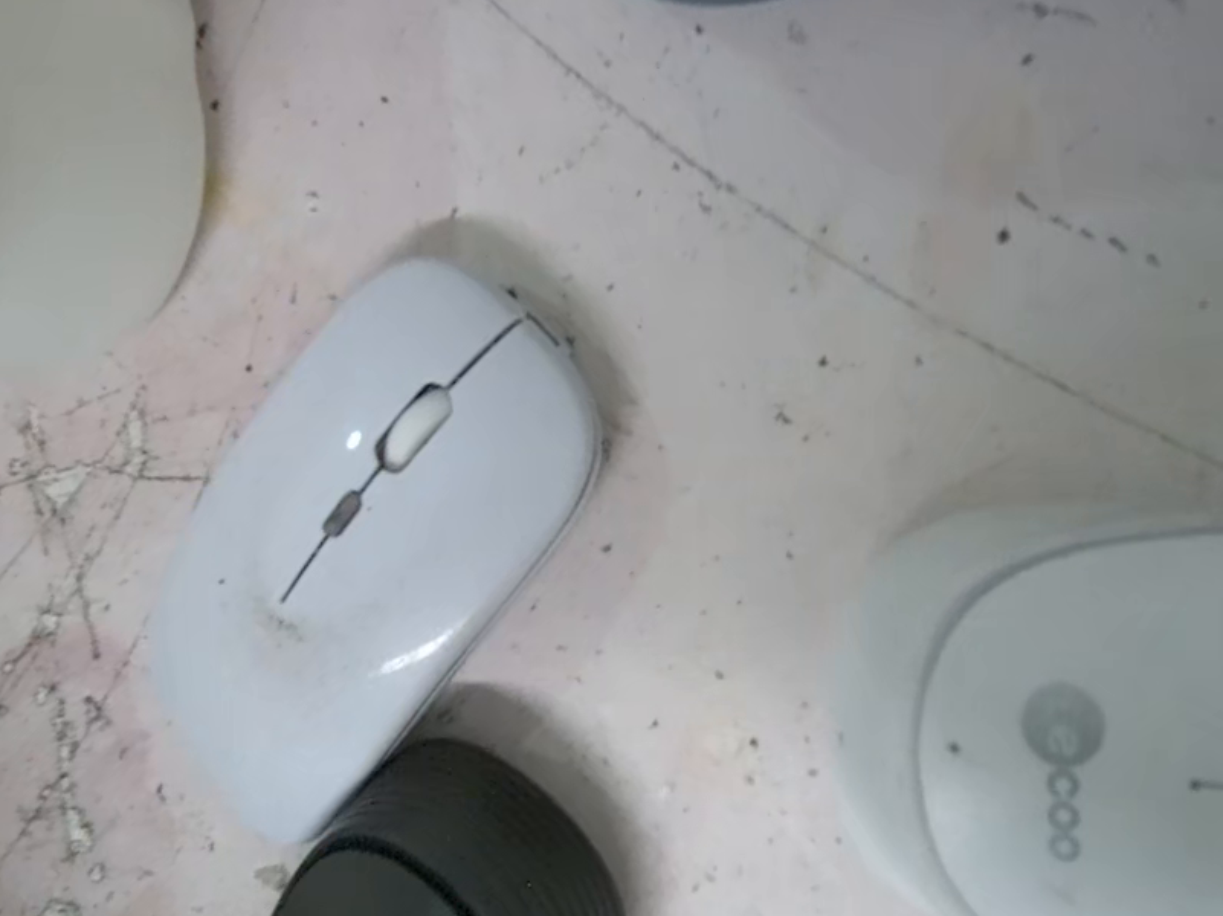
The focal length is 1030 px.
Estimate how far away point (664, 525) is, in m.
0.18
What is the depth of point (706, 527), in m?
0.17
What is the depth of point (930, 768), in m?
0.13
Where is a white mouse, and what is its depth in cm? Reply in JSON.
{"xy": [402, 481], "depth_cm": 16.9}
